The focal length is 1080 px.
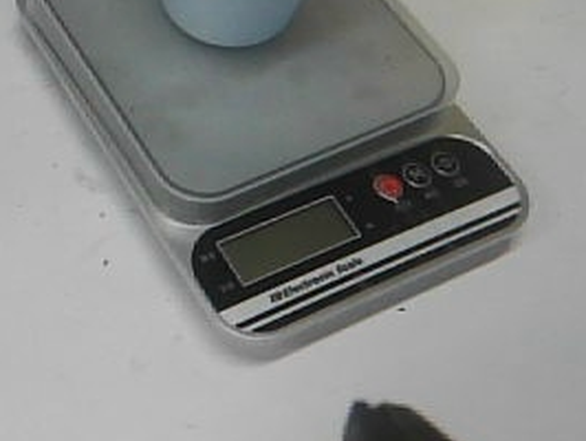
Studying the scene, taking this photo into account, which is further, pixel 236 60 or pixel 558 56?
pixel 558 56

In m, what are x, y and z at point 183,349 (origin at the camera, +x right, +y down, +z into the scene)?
(-0.041, 0.049, 0.405)

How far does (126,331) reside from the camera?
0.404 meters

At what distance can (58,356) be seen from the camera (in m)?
0.393

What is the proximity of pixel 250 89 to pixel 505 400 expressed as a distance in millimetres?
154

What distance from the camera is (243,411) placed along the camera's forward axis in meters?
0.397

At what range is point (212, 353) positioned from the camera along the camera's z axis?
0.407 metres

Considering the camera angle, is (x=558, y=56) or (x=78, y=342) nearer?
(x=78, y=342)

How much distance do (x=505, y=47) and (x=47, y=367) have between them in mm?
272

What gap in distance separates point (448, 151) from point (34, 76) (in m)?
0.180

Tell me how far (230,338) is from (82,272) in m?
0.063

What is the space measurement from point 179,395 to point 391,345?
0.086 m

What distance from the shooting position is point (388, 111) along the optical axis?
1.463 ft

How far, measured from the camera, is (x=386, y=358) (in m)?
0.422

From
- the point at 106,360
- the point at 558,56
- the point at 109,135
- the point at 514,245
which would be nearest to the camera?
the point at 106,360

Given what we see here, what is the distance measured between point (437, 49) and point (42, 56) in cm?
17.0

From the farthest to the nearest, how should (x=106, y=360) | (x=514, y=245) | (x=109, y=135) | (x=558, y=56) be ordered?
(x=558, y=56) → (x=514, y=245) → (x=109, y=135) → (x=106, y=360)

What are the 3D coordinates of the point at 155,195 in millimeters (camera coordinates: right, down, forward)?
(-52, -10, 410)

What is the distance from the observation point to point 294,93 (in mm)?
439

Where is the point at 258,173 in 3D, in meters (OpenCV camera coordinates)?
(-0.013, -0.018, 0.415)

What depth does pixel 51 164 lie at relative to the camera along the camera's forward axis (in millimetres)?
440

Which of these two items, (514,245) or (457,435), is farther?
(514,245)

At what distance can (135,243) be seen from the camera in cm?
42.7
